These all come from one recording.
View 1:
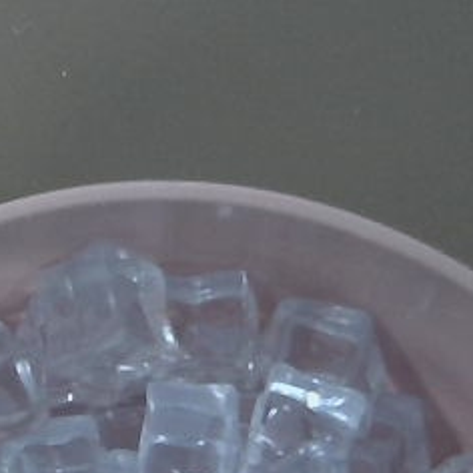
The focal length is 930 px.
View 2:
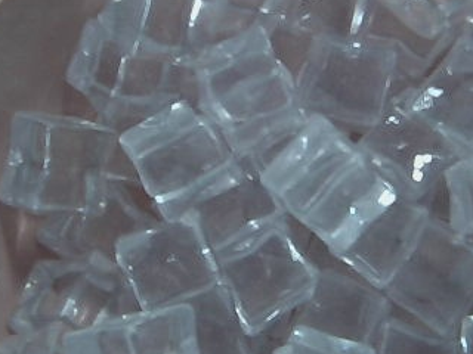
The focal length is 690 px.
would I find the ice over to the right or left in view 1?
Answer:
left
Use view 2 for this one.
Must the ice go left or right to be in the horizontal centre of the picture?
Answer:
right
